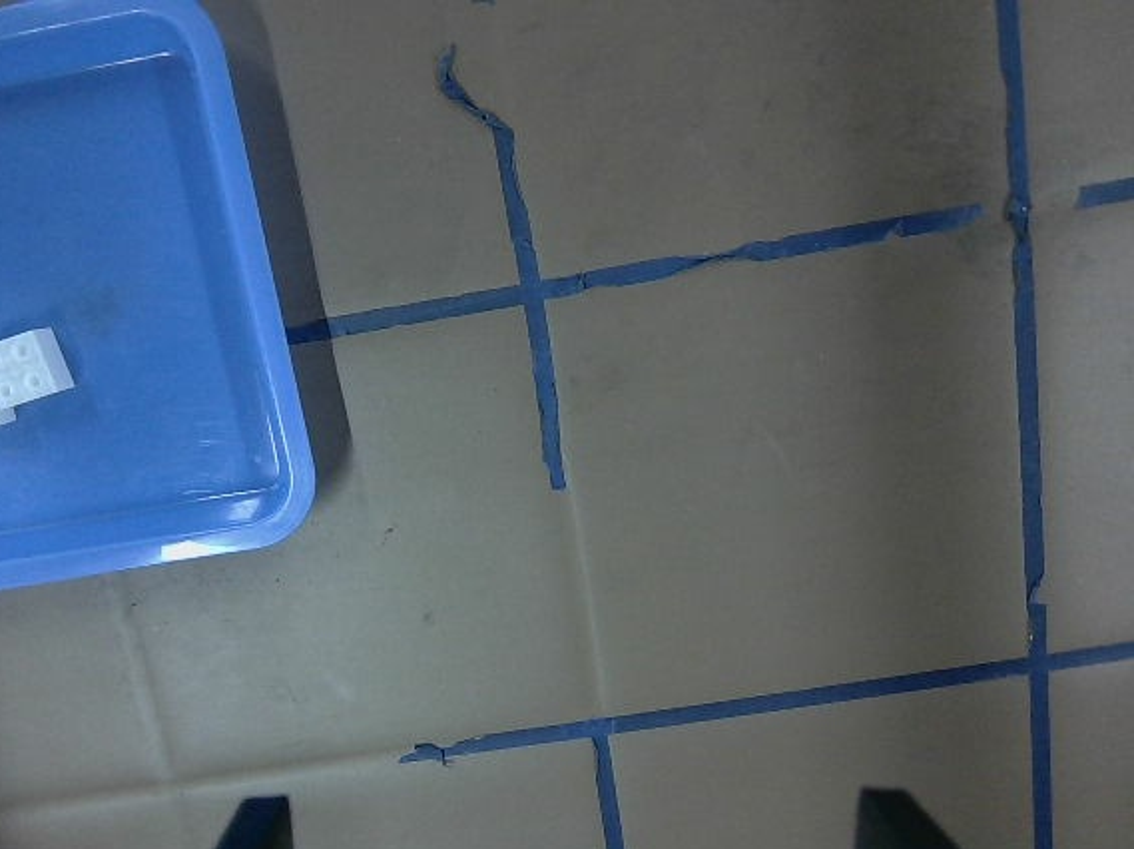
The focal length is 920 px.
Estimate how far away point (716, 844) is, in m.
0.523
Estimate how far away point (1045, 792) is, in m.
0.512
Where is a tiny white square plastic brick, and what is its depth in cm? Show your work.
Pixel: (24, 367)
Endpoints: (14, 335), (35, 398)
Size in pixels = sqrt((35 - 14)^2 + (398 - 335)^2) = 66 px
Physical size ≈ 3.2 cm
Distance = focal length * physical size / size in pixels = 920 * 3.2 / 66 = 44.6 cm
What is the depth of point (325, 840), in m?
0.530
